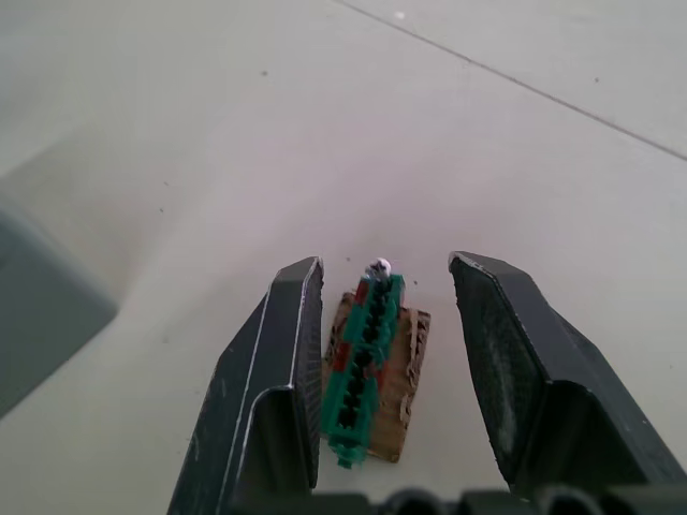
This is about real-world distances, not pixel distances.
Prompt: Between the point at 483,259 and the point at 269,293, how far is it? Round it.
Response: Approx. 2 in.

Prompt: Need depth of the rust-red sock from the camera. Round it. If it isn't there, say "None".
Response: None

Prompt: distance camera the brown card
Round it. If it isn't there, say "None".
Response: Approx. 4 in.

